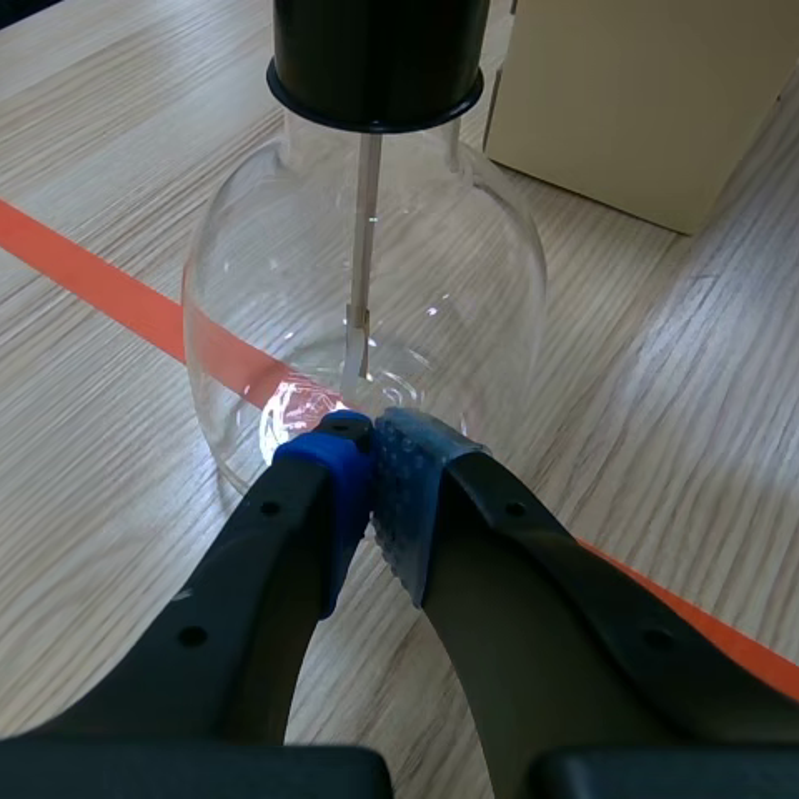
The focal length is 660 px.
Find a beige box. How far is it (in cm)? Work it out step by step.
Pixel: (641, 92)
Opposite edges: (507, 57), (766, 119)
Apparent span = √((766 - 507)² + (119 - 57)²) = 266 px
Actual span ≈ 9.5 cm
Depth = focal length × actual span / apparent span = 660 × 9.5 / 266 = 23.6 cm
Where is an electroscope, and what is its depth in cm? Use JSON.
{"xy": [370, 283], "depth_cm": 13.2}
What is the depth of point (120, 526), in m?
0.194
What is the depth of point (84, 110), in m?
0.327
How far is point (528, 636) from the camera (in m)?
0.090
